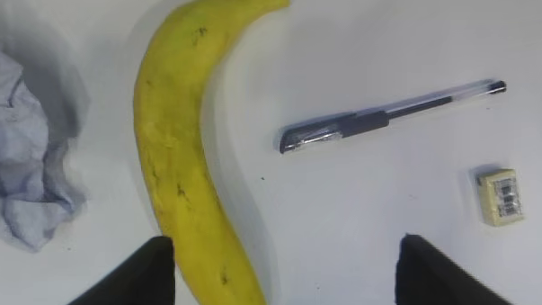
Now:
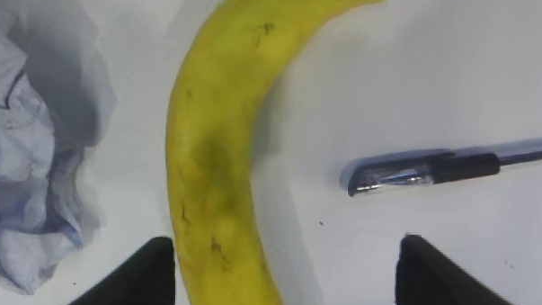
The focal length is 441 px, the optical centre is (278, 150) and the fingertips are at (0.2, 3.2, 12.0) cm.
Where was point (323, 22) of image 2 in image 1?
[244, 25]
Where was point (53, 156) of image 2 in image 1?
[47, 141]
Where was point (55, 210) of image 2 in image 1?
[49, 189]
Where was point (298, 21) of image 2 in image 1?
[225, 25]
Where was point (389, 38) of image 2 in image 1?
[296, 33]
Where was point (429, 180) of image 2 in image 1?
[338, 135]
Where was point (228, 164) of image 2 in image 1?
[184, 132]
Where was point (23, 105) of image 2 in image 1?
[23, 103]
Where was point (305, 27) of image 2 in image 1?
[230, 29]
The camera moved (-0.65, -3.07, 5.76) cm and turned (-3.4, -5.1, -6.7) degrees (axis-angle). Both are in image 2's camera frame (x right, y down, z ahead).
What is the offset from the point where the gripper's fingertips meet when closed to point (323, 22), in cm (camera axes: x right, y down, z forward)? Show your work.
Match in image 1: (244, 25)
Lens distortion: small
Corrected for the turn = (244, 25) rotated by (3.4, 5.1, 6.7) degrees = (300, -4)
Parallax in y = -4 - 22 = -26 px
Pixels from centre = -4 - 150 = -154 px
Depth = (focal length * move down - pixels from centre * move ahead) / parallax = (441 * (-3.07) - (-154) * 5.76) / (-26) = (-1353.87 - (-887.04)) / (-26) = -466.83 / (-26) = 18.0 cm
Right of the camera = (x - centre x) * depth / focal length = (323 - 278) * 18.0 / 441 = 1.8 cm
Down from the camera = (y - centre y) * depth / focal length = (22 - 150) * 18.0 / 441 = -5.2 cm
Offset = (right, down, depth) - fingertips = (1.8, -5.2, 18.0) - (0.2, 3.2, 12.0) = (1.6, -8.4, 6.0) cm
Between the fingers? no
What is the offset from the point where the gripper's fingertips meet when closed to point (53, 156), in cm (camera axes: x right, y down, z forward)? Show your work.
Match in image 1: (47, 141)
Lens distortion: small
Corrected for the turn = (47, 141) rotated by (3.4, 5.1, 6.7) degrees = (98, 92)
Parallax in y = 92 - 156 = -64 px
Pixels from centre = 92 - 150 = -58 px
Depth = (focal length * move down - pixels from centre * move ahead) / parallax = (441 * (-3.07) - (-58) * 5.76) / (-64) = (-1353.87 - (-334.08)) / (-64) = -1019.79 / (-64) = 15.9 cm
Right of the camera = (x - centre x) * depth / focal length = (53 - 278) * 15.9 / 441 = -8.1 cm
Down from the camera = (y - centre y) * depth / focal length = (156 - 150) * 15.9 / 441 = 0.2 cm
Offset = (right, down, depth) - fingertips = (-8.1, 0.2, 15.9) - (0.2, 3.2, 12.0) = (-8.3, -3.0, 3.9) cm
Between the fingers? no
